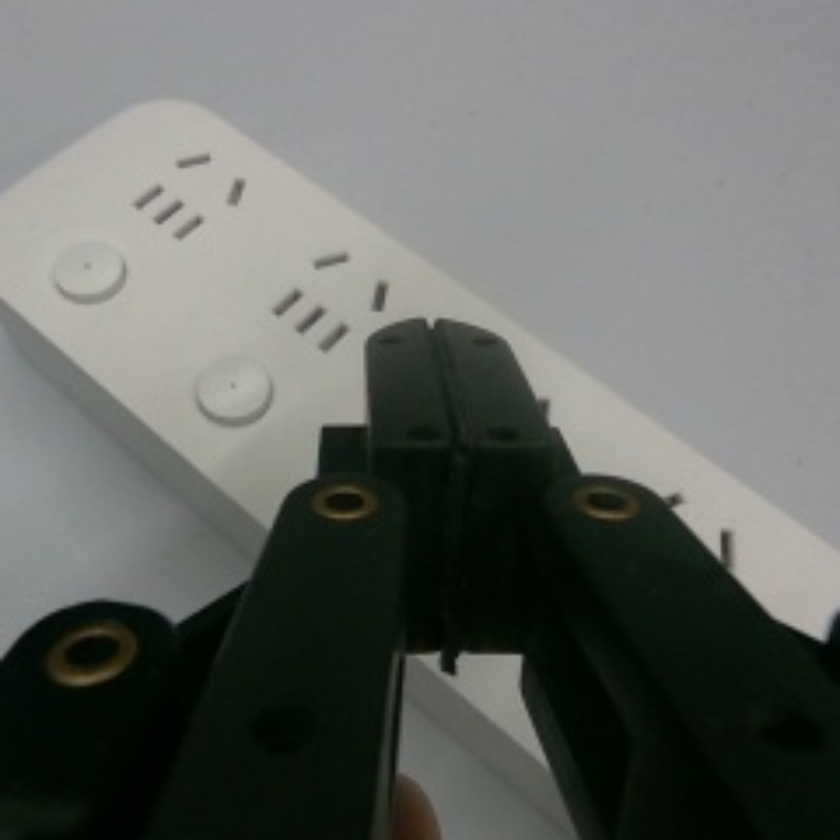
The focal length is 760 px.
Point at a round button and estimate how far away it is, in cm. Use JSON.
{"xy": [232, 386], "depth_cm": 14.7}
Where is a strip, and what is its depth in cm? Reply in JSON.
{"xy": [211, 299], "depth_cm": 15.7}
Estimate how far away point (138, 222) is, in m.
0.165
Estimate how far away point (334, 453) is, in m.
0.098
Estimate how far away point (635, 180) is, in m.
0.220
